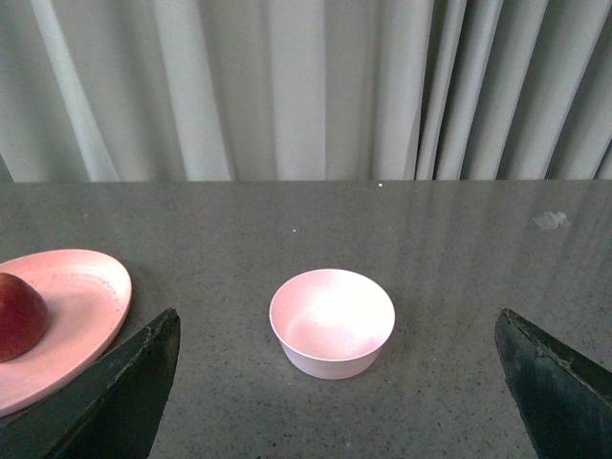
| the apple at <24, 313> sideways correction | 11 in to the left |
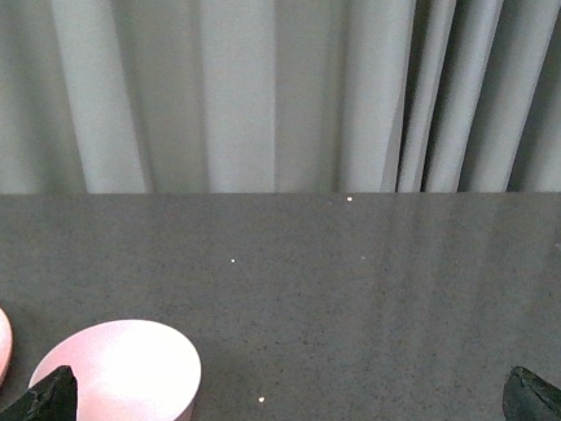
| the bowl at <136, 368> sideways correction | 4 in to the left |
